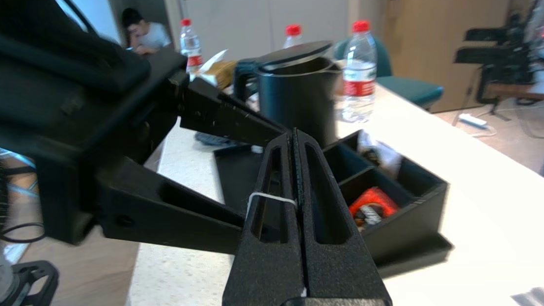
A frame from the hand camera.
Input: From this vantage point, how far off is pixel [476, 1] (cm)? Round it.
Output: 246 centimetres
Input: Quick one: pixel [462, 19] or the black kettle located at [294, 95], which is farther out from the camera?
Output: pixel [462, 19]
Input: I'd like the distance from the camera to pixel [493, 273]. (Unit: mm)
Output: 335 millimetres
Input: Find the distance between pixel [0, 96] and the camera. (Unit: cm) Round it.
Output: 13 centimetres
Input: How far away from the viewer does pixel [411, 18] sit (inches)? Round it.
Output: 96 inches
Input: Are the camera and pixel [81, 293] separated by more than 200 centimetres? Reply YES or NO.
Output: NO
